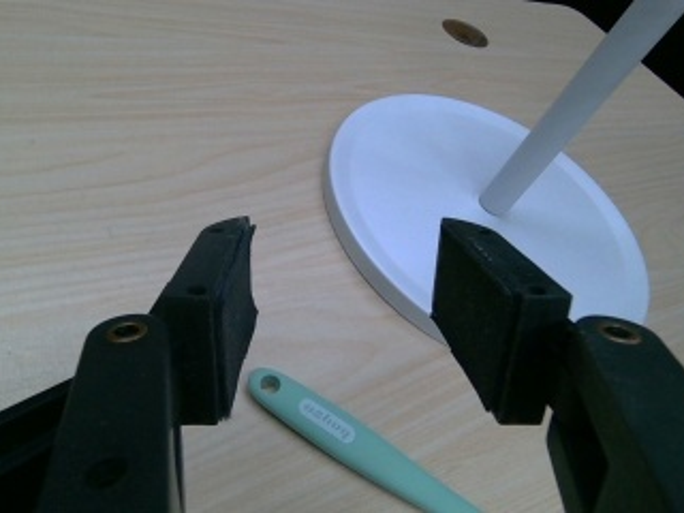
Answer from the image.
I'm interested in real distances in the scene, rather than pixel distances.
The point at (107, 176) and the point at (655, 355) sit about 0.230 meters from each other.
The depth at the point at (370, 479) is 0.177 meters.
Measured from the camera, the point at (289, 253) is 0.232 meters away.
